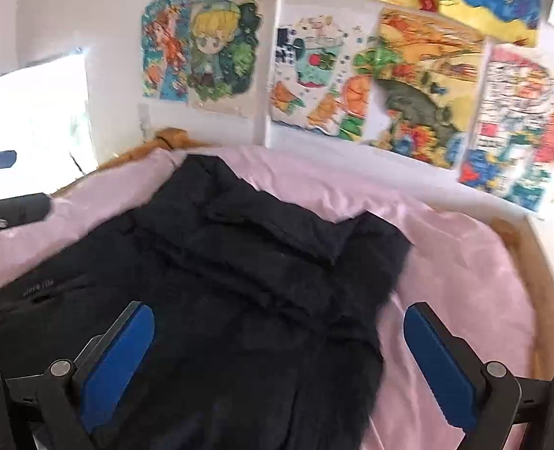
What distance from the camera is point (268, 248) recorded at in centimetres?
48.3

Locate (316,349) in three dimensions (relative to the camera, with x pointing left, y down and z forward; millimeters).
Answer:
(-55, 175, 395)

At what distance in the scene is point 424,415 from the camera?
0.315 m

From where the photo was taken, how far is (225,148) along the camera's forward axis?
0.770 metres

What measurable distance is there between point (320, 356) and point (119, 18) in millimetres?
1277

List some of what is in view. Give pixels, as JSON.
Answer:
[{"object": "bright window", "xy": [22, 124]}]

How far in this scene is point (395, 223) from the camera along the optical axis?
628 mm

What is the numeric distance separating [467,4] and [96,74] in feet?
4.624

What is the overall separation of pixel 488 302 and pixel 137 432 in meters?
0.543

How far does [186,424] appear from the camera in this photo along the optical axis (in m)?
0.261

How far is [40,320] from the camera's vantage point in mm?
275

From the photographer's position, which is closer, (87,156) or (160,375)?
(160,375)

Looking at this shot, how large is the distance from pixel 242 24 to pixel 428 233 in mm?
721

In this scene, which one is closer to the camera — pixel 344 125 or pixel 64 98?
pixel 344 125

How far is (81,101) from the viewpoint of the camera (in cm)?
120.4

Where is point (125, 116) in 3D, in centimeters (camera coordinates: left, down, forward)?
(64.8, -45.8, 110.0)

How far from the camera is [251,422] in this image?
10.77 inches
